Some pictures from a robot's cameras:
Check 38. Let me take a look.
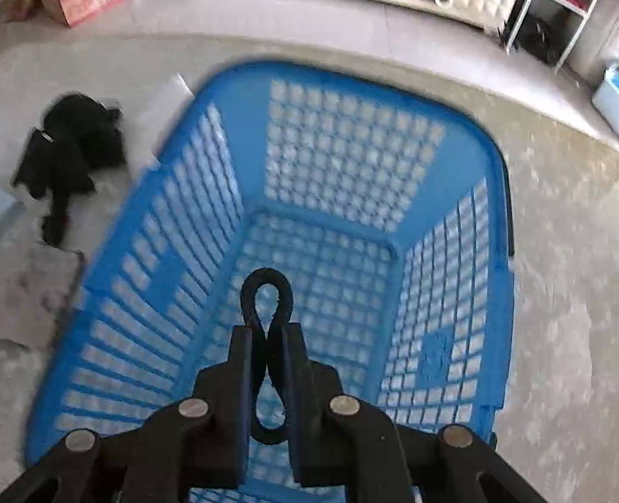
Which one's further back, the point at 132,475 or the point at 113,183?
The point at 113,183.
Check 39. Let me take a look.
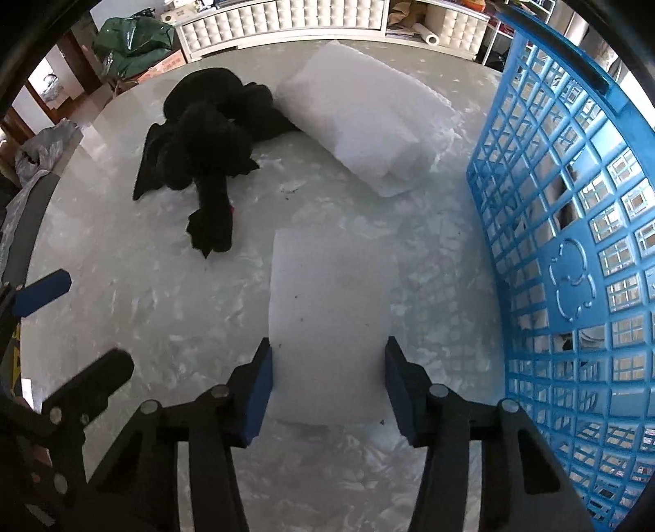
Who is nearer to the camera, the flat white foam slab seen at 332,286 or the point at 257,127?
The flat white foam slab seen at 332,286 is nearer.
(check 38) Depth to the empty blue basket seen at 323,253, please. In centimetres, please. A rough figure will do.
The depth is 28 centimeters.
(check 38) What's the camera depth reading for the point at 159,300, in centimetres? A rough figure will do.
Around 19 centimeters.
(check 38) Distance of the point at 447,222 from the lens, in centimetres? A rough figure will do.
It's about 24 centimeters away.
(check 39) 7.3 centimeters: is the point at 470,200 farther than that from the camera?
yes
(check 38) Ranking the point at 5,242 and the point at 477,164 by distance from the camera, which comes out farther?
The point at 5,242 is further away.
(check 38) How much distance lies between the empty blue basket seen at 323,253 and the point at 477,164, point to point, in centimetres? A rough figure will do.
About 13 centimeters.
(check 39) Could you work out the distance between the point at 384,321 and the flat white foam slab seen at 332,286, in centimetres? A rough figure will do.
Roughly 3 centimeters in a straight line.
